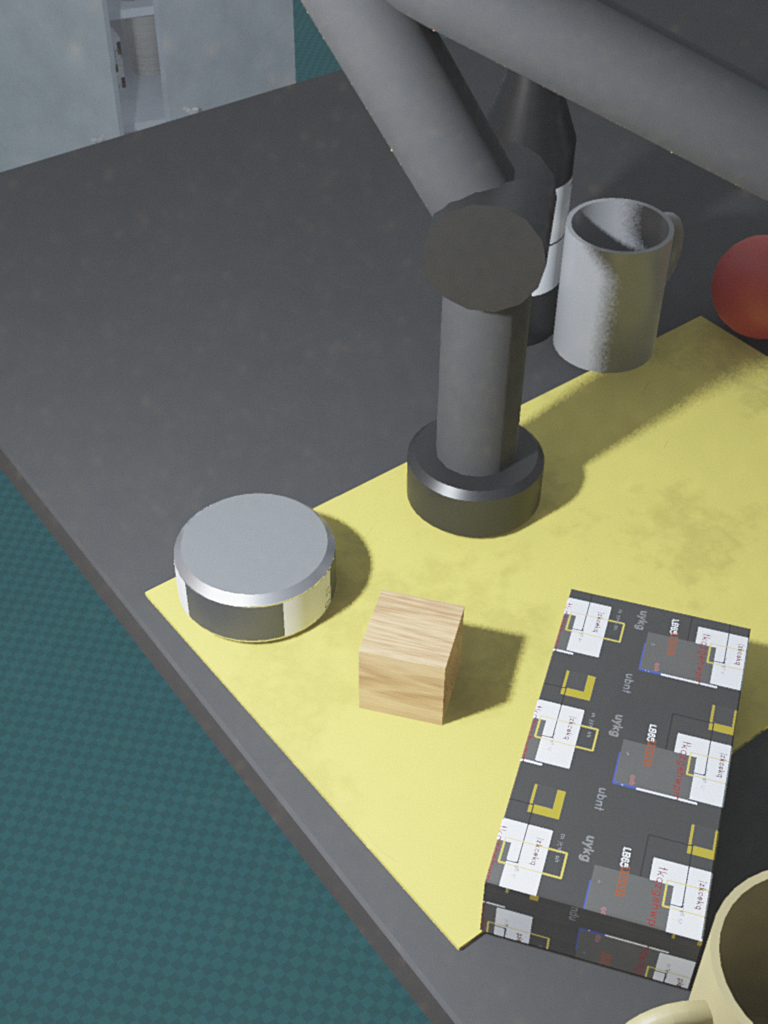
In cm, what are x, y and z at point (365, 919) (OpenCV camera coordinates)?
(-0.8, 18.1, 60.7)

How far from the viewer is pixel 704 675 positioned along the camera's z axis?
2.117 ft

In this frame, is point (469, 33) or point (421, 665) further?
point (421, 665)

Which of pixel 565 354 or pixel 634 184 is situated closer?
pixel 565 354

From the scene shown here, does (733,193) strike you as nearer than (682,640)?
No

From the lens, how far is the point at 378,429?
845 millimetres

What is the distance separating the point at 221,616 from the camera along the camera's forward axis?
697mm

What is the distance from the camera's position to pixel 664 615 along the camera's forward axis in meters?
0.674

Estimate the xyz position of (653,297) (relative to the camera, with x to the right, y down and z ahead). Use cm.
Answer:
(16.9, -13.5, 85.7)

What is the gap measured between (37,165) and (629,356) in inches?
20.20

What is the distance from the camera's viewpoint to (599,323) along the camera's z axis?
2.827ft

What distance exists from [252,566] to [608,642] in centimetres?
18.5

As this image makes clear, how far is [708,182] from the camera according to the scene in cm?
107.5

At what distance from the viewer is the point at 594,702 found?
2.076 ft

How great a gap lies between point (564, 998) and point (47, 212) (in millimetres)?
715

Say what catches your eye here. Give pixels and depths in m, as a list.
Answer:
- box (621, 789): 0.597 m
- can (255, 567): 0.703 m

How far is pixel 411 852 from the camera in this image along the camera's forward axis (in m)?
0.618

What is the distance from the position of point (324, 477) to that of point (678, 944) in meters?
0.361
